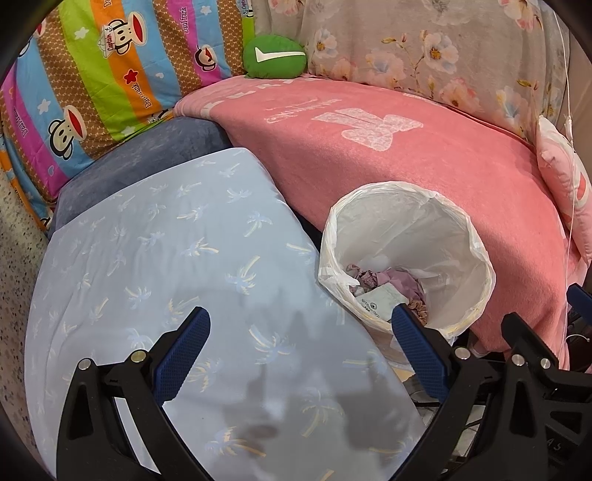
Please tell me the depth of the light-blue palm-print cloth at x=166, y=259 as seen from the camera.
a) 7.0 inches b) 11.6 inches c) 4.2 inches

b)

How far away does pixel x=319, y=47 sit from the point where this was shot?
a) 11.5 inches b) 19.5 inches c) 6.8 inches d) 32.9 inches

d)

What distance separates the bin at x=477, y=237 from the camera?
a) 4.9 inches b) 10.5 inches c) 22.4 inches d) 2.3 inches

b)

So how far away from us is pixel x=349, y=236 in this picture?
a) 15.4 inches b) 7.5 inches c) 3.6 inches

a)

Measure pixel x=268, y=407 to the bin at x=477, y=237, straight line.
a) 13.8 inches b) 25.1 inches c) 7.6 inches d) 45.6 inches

a)

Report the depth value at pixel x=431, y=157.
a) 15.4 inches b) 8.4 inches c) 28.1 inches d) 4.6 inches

a)

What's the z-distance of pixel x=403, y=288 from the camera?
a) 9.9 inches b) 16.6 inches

b)

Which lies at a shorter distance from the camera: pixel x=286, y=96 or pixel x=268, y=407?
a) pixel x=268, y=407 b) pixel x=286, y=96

a)

